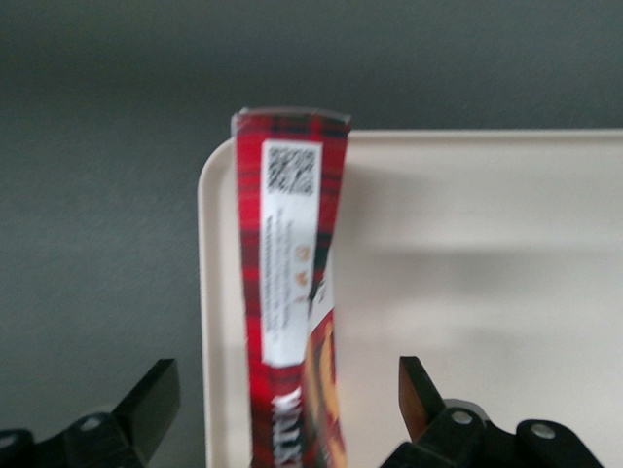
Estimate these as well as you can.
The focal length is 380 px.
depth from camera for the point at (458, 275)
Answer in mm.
Looks like 233 millimetres.

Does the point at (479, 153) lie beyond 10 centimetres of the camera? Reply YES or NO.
YES.

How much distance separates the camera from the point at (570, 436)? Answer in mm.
It's roughly 93 millimetres from the lens.

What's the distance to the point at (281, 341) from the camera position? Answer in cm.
Looks like 12.1 centimetres.

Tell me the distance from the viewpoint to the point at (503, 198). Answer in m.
It's 0.232 metres away.

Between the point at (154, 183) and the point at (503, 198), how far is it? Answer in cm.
Looks like 21.3 centimetres.

